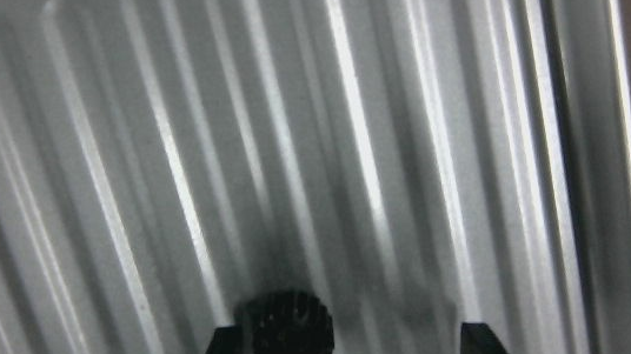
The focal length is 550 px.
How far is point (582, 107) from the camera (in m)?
0.144
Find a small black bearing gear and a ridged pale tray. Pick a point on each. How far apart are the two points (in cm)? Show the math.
Small black bearing gear: at (291, 335), depth: about 14.5 cm
Ridged pale tray: at (403, 106), depth: about 14.3 cm
Difference across the image: about 6.7 cm
Depth difference = 14.5 - 14.3 = 0.2 cm
Distance = sqrt(difference across the image^2 + depth difference^2) = sqrt(6.7^2 + 0.2^2) = 6.7 cm
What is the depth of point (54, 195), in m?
0.144
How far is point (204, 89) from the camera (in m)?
0.140
